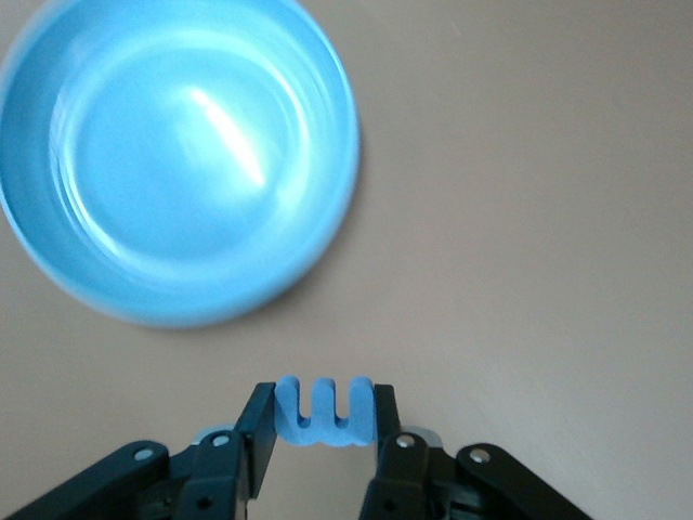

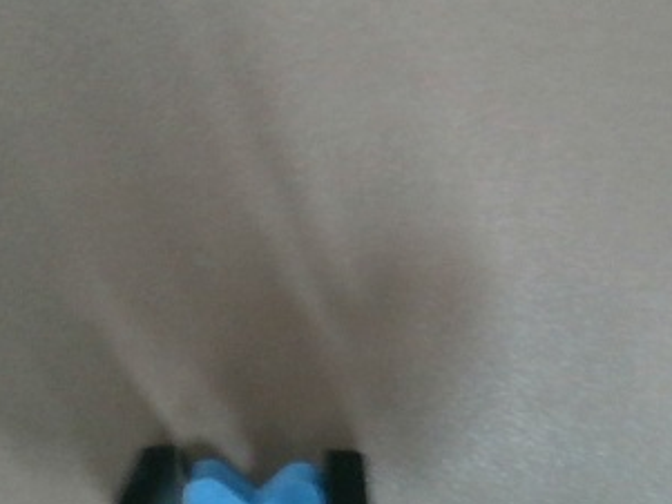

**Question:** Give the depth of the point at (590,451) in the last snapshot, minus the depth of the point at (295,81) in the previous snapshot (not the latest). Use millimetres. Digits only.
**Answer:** -82

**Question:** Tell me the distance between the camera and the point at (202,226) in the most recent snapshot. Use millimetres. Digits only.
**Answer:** 147

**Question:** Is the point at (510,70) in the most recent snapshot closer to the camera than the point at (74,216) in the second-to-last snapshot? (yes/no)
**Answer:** Yes

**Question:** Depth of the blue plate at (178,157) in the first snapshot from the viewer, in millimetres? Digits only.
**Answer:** 245

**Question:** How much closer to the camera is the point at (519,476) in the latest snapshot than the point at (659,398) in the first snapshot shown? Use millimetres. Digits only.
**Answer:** 87

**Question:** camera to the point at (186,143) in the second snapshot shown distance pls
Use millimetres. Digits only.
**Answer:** 144

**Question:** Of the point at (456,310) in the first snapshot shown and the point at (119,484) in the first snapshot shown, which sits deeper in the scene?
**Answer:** point at (456,310) in the first snapshot shown

